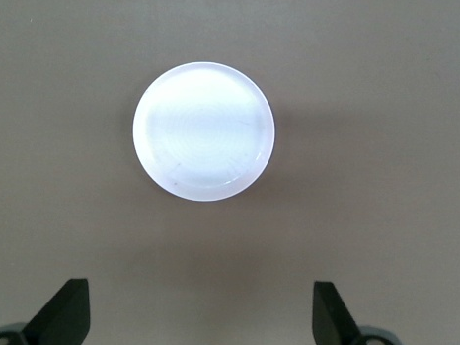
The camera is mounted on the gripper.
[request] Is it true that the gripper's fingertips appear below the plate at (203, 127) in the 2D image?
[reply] yes
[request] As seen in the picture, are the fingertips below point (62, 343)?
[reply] no
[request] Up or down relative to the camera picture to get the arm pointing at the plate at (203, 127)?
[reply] up
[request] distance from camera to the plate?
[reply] roughly 51.2 centimetres
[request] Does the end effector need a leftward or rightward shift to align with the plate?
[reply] left
